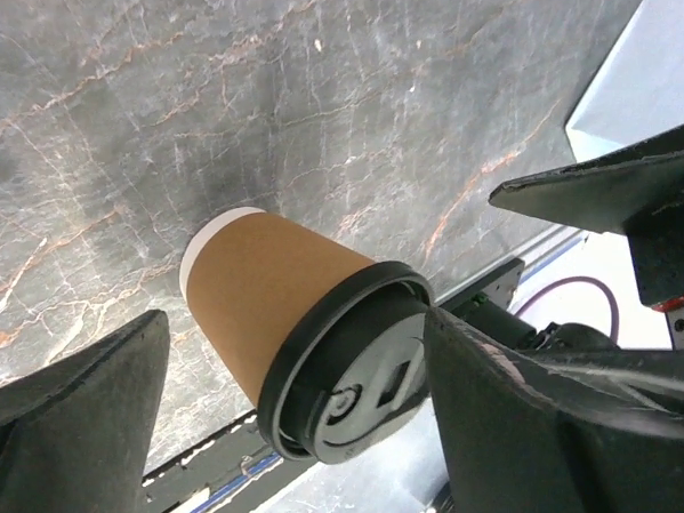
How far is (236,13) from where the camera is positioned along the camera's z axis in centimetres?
18.7

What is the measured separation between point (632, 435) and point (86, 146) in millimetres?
176

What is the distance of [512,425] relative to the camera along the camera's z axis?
9.0cm

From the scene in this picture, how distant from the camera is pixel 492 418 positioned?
99 mm

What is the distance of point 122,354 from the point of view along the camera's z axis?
107mm

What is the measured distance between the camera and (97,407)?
0.093 meters

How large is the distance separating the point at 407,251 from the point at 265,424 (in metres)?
0.222

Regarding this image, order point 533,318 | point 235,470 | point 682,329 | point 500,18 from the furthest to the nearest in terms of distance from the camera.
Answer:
point 533,318
point 235,470
point 500,18
point 682,329

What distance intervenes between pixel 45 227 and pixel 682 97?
1.538ft

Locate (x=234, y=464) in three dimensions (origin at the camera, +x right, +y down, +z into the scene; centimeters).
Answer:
(-7.6, 14.7, 34.2)

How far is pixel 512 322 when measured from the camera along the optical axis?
459 millimetres

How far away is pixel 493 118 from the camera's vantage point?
0.365m

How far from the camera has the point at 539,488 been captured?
80mm

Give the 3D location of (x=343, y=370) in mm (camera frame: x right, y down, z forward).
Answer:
(0, 38, 163)

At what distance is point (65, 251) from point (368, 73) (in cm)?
16.6

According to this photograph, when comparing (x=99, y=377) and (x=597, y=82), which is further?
(x=597, y=82)

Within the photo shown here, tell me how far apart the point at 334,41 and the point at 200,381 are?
0.192m

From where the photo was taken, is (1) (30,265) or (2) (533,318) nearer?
(1) (30,265)

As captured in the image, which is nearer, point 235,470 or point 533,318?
point 235,470

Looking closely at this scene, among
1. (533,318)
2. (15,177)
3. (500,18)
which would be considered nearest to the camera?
(15,177)

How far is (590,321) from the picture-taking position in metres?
0.733

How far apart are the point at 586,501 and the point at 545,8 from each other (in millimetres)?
355

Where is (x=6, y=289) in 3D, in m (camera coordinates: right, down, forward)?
(-0.124, 0.012, 0.172)
